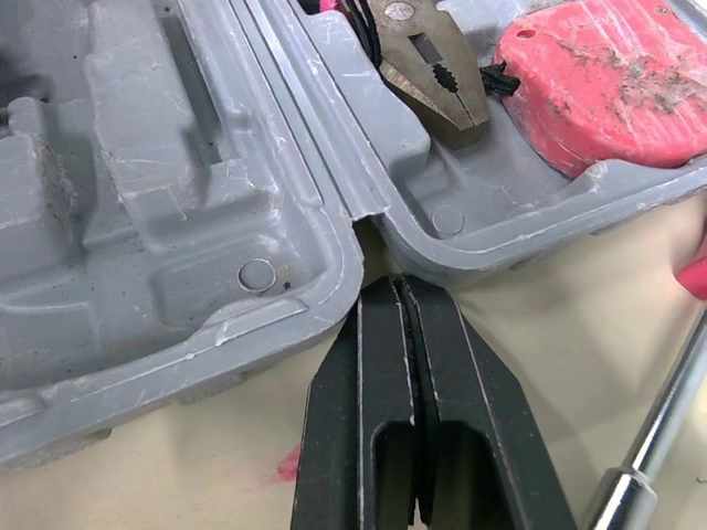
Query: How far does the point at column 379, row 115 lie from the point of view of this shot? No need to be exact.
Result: About 11 centimeters.
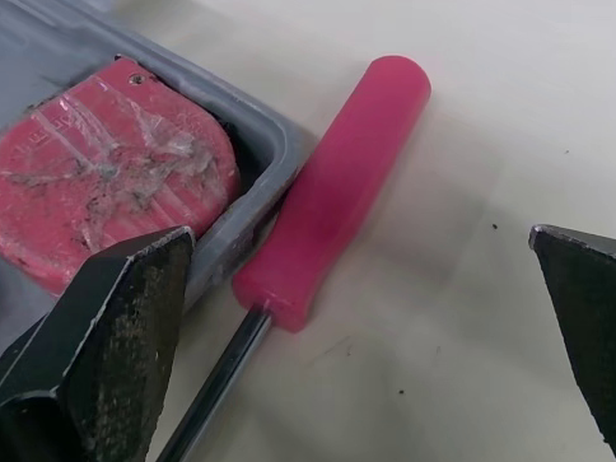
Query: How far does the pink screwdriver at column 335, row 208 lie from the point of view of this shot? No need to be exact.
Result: About 13 centimeters.
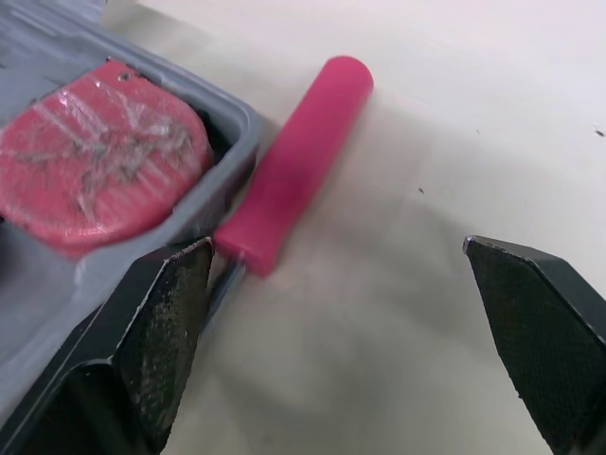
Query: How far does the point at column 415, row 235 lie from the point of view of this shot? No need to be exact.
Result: About 13 centimeters.
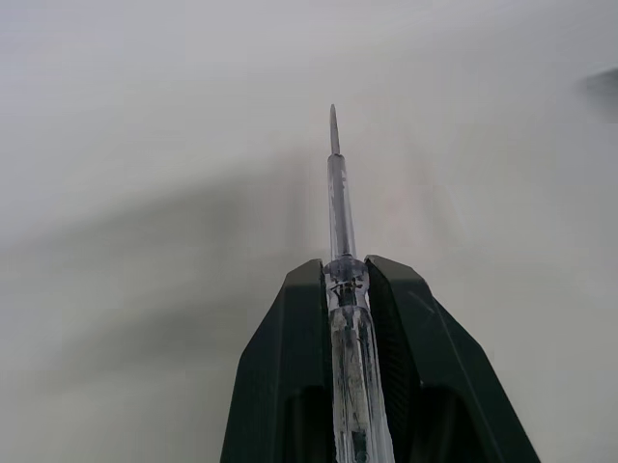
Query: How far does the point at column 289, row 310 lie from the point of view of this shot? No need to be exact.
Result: About 7 centimeters.
